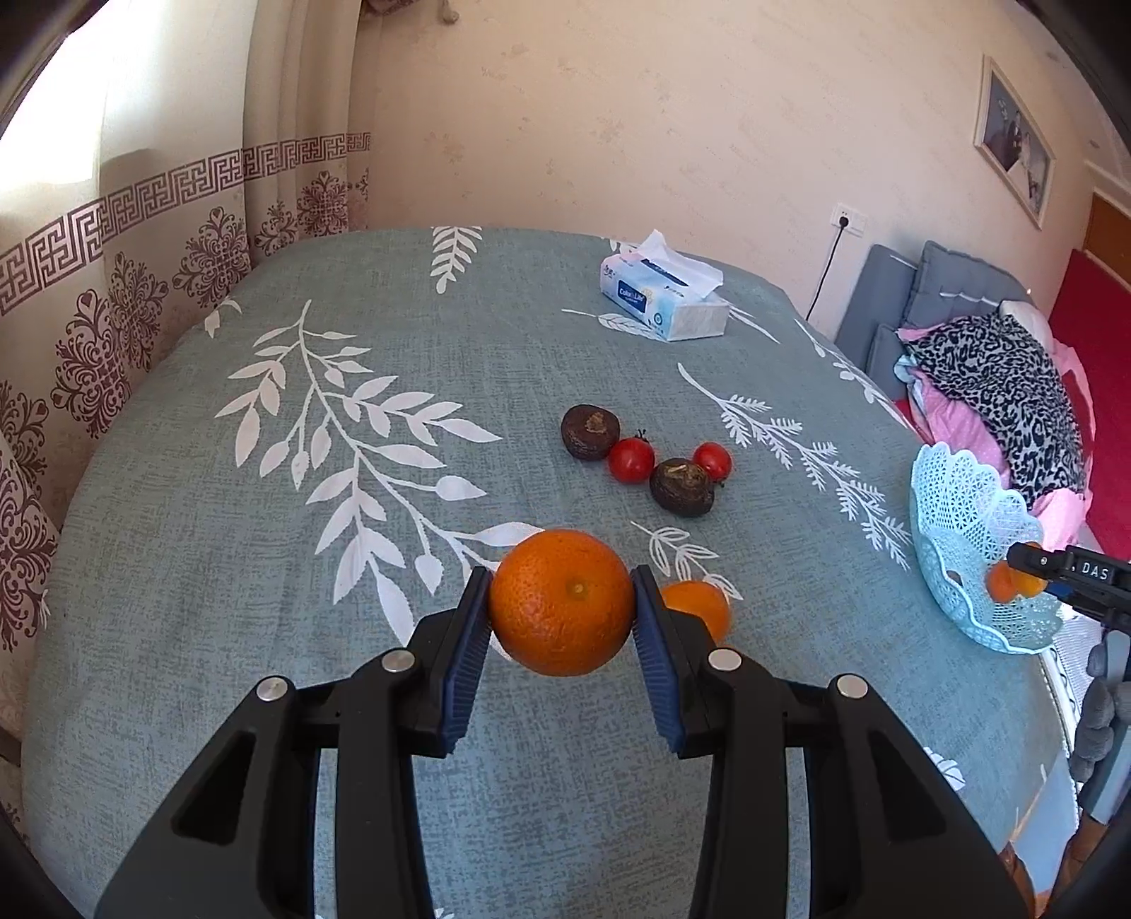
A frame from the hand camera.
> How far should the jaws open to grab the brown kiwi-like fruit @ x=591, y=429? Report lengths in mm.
Close to 37 millimetres.
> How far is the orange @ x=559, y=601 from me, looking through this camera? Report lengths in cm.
Its depth is about 10.0 centimetres.
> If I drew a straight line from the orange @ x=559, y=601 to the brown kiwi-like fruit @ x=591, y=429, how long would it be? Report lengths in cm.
About 18.1 centimetres apart.
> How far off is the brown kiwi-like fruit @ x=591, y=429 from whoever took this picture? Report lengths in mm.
Depth: 272 millimetres.
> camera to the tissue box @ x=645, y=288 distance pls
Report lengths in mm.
406 millimetres.
